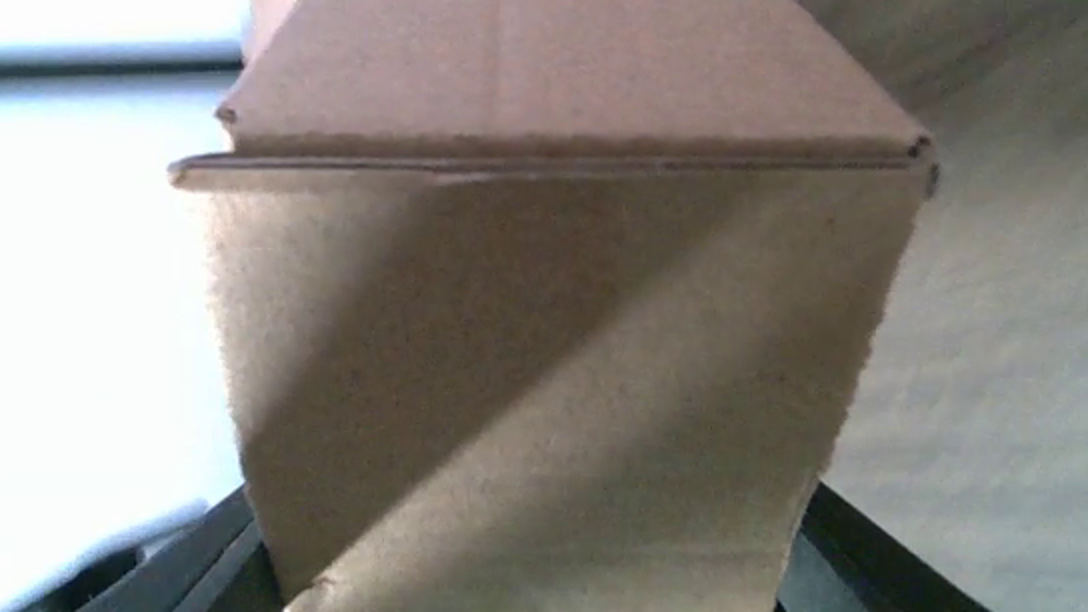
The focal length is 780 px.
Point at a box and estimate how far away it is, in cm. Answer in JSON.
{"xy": [561, 207], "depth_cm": 5.2}
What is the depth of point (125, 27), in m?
0.797
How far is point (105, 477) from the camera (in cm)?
73.4
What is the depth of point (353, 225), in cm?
5.3
